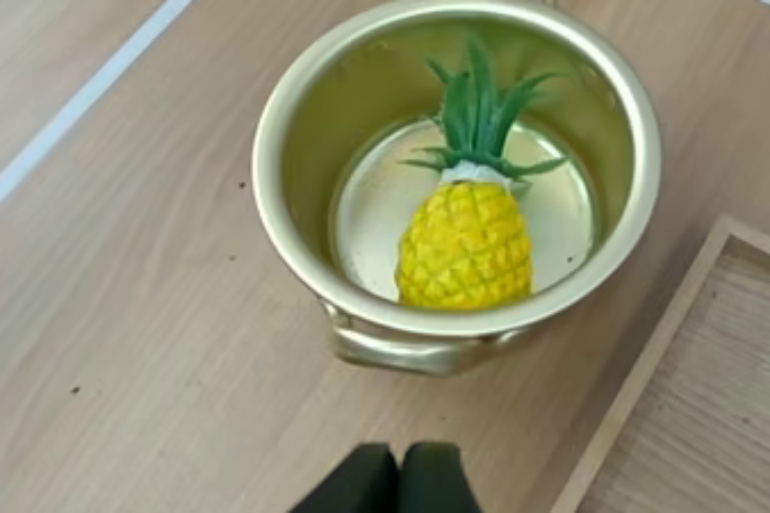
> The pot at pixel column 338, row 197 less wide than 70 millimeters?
no
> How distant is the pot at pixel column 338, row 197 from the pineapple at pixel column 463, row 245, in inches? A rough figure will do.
4 inches
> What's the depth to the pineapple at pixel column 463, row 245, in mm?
354 millimeters
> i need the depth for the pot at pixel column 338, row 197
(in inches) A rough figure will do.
17 inches
